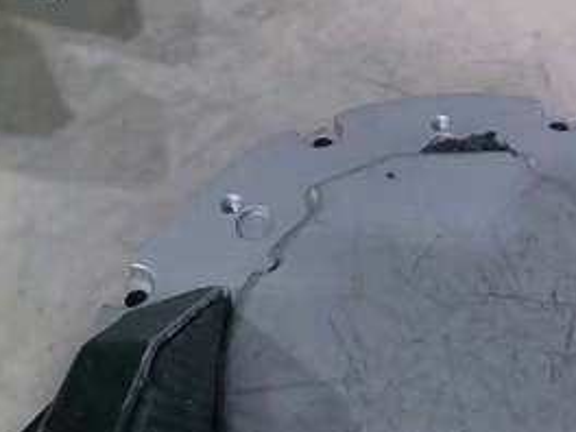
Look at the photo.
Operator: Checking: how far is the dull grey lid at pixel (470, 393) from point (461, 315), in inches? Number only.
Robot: 0.4
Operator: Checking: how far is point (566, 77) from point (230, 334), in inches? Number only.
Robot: 4.0
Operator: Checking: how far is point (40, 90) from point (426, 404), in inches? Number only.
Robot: 5.0
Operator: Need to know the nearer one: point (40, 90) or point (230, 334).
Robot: point (230, 334)
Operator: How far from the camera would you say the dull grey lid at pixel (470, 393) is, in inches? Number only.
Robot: 3.6
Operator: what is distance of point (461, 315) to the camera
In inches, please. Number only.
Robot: 3.8
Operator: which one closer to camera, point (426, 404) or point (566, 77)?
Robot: point (426, 404)
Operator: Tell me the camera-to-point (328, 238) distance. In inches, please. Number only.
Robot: 4.3
